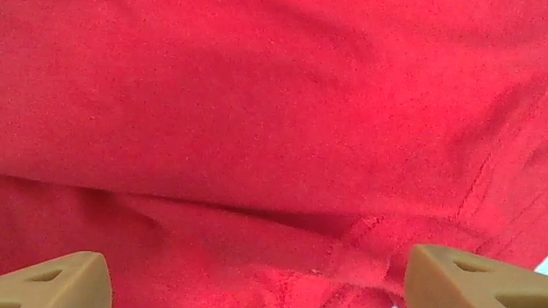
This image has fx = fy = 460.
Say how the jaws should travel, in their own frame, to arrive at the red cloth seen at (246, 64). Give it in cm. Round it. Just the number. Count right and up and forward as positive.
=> 0, 1, 9
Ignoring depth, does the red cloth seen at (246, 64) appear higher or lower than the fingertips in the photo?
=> higher
